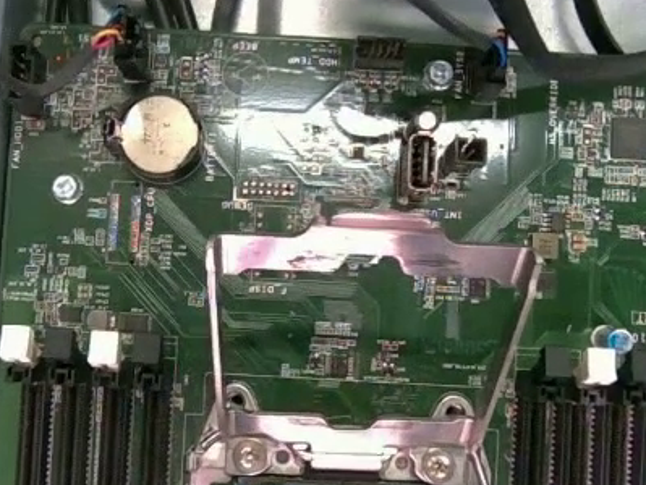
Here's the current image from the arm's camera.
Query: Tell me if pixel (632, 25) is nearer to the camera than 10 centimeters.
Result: no
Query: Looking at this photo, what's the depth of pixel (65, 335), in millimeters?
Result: about 143 millimeters
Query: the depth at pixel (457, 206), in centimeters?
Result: about 17.1 centimeters
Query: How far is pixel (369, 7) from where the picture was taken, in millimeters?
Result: about 191 millimeters
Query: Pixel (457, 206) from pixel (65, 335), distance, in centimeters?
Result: about 10.2 centimeters
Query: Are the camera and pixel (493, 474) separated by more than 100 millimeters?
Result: yes
